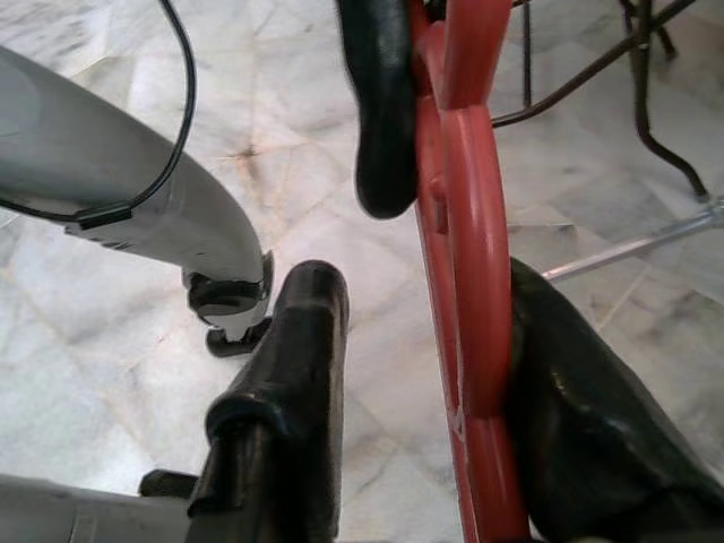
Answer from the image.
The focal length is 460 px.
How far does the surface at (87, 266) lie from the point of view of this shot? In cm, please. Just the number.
90.7

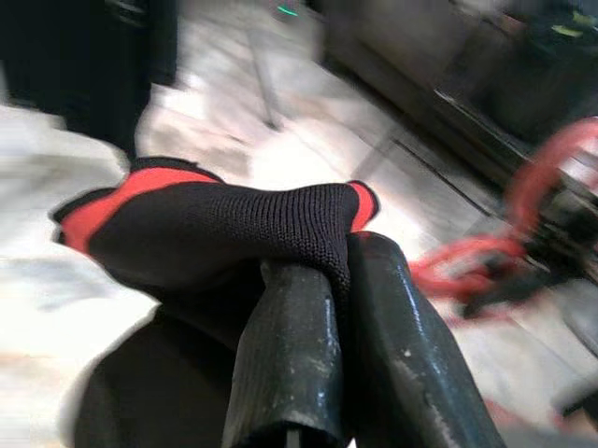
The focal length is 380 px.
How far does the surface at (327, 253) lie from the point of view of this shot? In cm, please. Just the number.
6.7

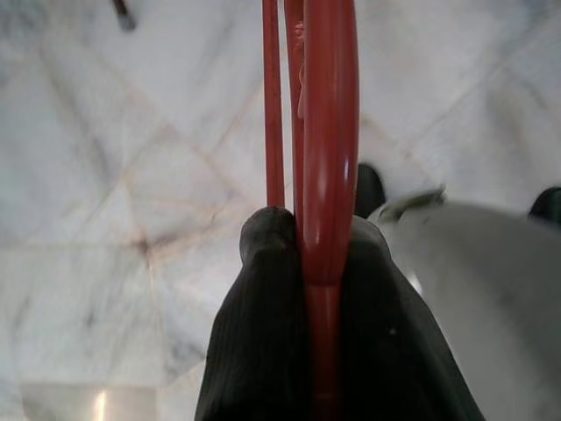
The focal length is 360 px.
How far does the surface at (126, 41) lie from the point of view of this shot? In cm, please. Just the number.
62.6

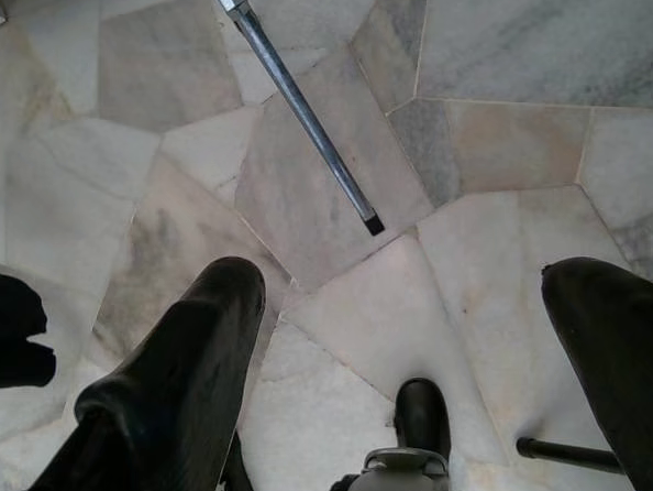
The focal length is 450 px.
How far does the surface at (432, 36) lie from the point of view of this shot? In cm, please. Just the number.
69.5

